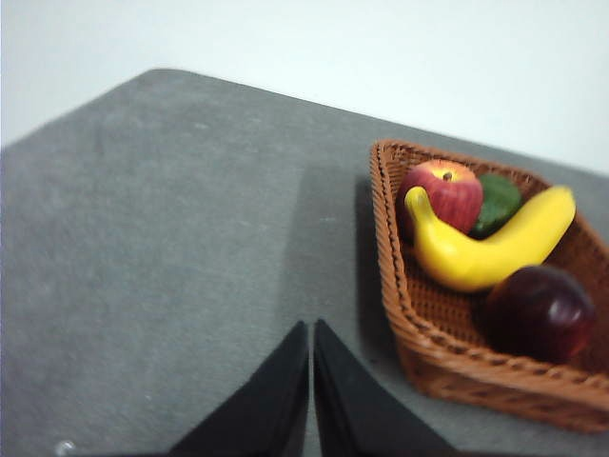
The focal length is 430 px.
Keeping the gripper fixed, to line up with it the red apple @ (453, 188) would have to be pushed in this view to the left.
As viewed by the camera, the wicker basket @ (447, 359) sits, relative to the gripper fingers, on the right.
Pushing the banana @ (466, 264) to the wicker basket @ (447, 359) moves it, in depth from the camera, closer
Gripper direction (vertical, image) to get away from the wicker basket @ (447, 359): up.
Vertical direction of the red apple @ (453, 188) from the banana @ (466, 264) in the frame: up
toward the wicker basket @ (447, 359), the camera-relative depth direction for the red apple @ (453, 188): closer
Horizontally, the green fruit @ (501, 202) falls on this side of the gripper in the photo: right
